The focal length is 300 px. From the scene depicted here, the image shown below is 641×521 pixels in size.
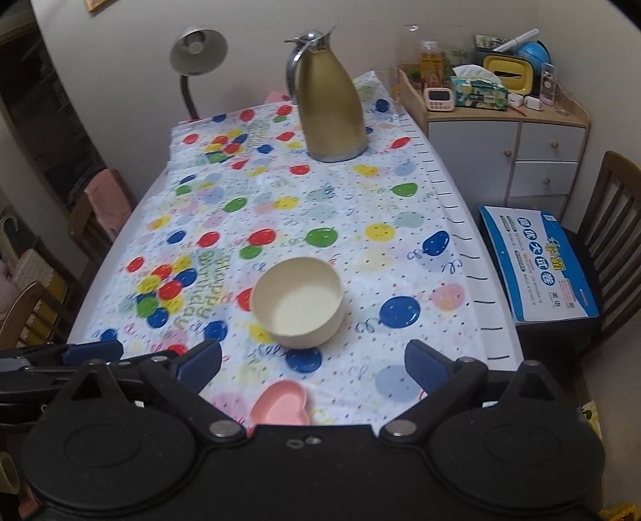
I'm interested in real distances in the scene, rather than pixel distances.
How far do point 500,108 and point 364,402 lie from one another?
806 millimetres

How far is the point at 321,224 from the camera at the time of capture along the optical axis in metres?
0.490

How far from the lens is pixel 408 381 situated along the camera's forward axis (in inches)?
11.91

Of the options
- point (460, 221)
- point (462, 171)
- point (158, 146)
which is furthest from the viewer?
point (158, 146)

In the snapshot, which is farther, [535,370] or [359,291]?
[359,291]

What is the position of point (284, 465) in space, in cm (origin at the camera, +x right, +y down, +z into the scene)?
(-0.6, 3.5, 4.6)

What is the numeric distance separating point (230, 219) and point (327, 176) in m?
0.206

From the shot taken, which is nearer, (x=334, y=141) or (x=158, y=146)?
(x=334, y=141)

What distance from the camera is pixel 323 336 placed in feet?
1.083

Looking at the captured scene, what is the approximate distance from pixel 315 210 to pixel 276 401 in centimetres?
32.6

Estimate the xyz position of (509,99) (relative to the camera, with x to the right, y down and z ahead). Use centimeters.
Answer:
(55.9, -49.6, 61.3)

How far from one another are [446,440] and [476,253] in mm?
399

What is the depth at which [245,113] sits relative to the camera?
2.574 ft

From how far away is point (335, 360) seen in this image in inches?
13.31

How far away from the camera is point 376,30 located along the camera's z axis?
0.692 metres

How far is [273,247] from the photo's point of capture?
0.477 metres

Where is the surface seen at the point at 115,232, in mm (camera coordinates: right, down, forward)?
(-827, -168, 1033)

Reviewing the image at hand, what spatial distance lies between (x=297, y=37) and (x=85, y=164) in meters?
3.431

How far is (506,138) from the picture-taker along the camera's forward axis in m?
0.638

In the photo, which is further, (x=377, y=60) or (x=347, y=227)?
(x=377, y=60)

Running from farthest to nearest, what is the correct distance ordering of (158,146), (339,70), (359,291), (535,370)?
(158,146) > (339,70) > (359,291) > (535,370)

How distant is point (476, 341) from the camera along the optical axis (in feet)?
0.998

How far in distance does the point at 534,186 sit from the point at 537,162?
0.298 feet
